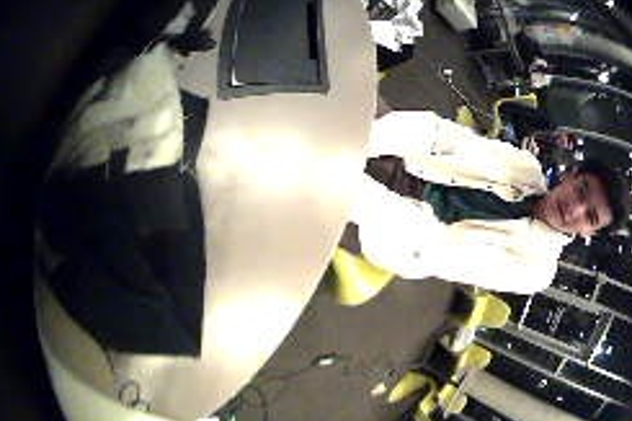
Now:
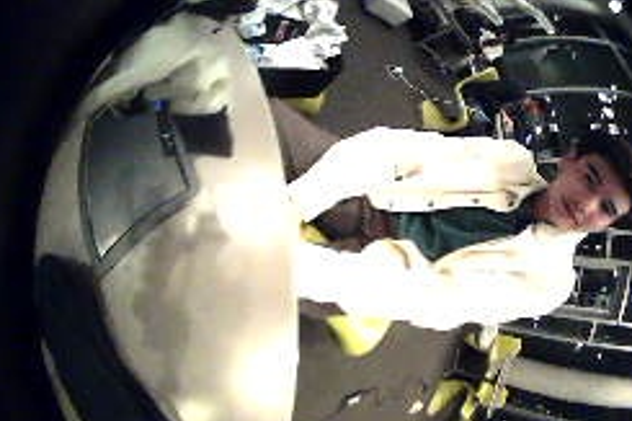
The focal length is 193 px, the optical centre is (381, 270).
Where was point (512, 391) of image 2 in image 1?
[470, 401]
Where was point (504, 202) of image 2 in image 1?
[510, 195]
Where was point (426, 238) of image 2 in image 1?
[441, 207]
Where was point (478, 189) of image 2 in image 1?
[492, 180]
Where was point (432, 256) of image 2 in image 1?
[443, 220]
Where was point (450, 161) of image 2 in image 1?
[475, 151]
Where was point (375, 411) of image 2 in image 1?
[341, 381]
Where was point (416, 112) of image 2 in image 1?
[454, 113]
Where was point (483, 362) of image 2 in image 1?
[451, 365]
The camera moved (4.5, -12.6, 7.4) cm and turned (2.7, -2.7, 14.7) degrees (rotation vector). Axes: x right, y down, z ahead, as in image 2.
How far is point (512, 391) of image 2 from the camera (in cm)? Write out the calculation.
In image 1: (470, 401)
Lens distortion: too large to triangulate
Depth ~ 403.5 cm
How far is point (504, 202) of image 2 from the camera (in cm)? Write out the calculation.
In image 1: (510, 195)
Lens distortion: too large to triangulate
Depth ~ 36.9 cm
